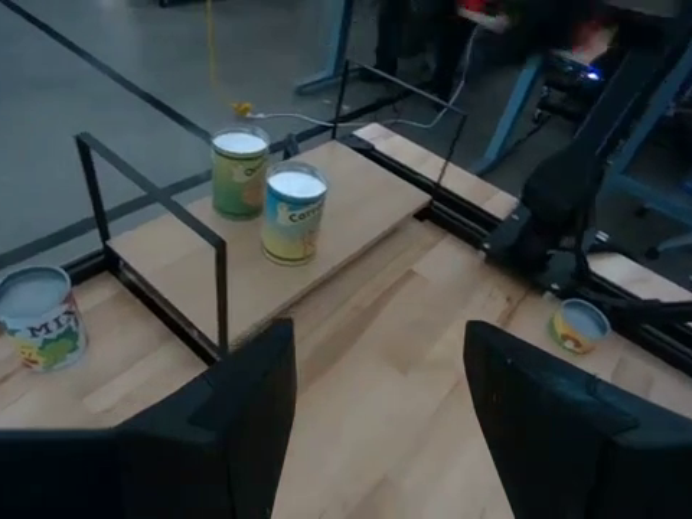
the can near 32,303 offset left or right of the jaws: 28.9 centimeters to the left
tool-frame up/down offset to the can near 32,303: 11.8 centimeters down
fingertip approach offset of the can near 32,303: 27.7 centimeters
